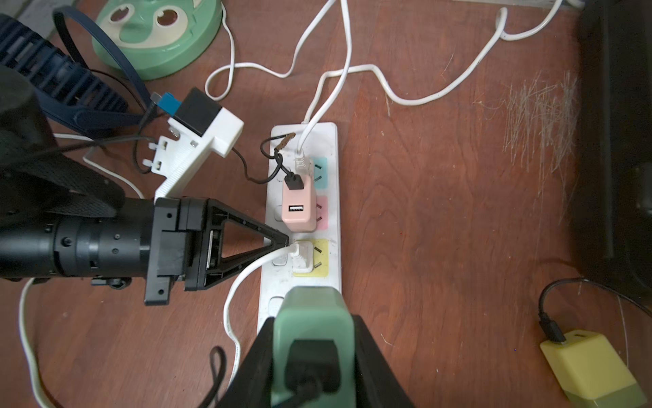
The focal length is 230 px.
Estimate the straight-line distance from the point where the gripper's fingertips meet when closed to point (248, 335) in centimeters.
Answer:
17.5

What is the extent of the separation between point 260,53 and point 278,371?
0.390 m

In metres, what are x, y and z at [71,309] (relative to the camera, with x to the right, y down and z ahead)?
(-0.289, 0.116, 0.266)

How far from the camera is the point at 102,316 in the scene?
10.19 inches

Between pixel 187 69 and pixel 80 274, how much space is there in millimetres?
317

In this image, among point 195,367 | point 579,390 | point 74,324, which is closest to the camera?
point 579,390

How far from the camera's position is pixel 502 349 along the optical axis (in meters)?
0.207

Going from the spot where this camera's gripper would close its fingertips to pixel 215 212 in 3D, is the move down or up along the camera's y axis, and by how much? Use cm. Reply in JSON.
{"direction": "up", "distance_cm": 4.3}

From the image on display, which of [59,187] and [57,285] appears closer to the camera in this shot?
[59,187]

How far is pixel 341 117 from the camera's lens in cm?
29.9

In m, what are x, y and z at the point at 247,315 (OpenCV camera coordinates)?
(-0.075, 0.110, 0.240)

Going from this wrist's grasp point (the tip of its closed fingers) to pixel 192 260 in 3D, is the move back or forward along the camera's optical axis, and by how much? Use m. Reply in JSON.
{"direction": "forward", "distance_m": 0.075}

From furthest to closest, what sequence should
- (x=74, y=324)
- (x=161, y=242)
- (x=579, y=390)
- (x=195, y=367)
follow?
(x=74, y=324)
(x=195, y=367)
(x=579, y=390)
(x=161, y=242)

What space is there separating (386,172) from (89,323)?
37.6cm

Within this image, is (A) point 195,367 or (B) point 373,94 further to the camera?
(B) point 373,94

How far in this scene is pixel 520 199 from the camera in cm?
24.2

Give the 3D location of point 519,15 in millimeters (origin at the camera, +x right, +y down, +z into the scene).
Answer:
(275, -239, 312)

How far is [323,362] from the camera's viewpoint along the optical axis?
6.4 cm

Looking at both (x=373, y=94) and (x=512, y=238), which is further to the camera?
(x=373, y=94)

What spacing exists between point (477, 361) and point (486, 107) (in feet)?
0.853

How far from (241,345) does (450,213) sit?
255mm

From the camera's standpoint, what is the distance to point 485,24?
31.3cm

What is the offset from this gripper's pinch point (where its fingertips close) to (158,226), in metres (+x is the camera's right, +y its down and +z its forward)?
(-0.104, -0.036, 0.052)

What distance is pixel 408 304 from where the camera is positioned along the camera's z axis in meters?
0.226

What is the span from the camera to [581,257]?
0.219 metres

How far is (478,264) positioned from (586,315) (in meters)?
0.094

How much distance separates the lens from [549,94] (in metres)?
0.273
